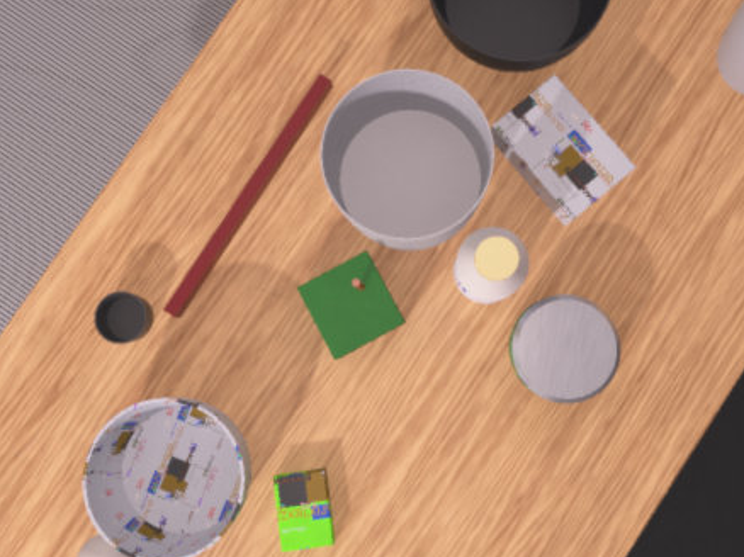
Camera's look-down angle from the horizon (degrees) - 84 deg
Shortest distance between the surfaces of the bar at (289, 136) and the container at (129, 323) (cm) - 1.2 cm
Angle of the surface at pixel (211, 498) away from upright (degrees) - 90 deg
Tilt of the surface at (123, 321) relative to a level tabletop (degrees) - 0 deg
